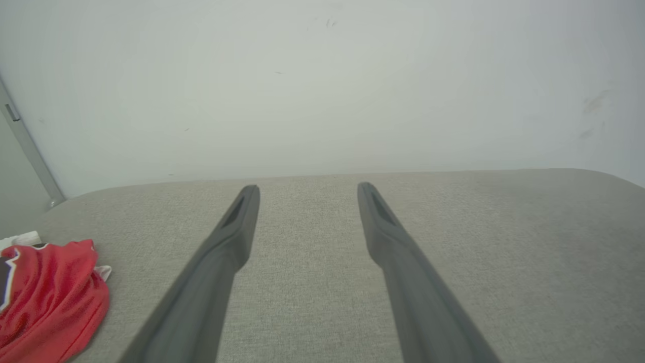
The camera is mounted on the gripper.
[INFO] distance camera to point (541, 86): 23.1 inches.
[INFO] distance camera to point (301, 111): 21.4 inches.
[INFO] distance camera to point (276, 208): 13.9 inches.
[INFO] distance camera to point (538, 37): 20.8 inches.
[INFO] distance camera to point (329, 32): 18.8 inches.
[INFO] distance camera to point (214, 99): 20.2 inches.
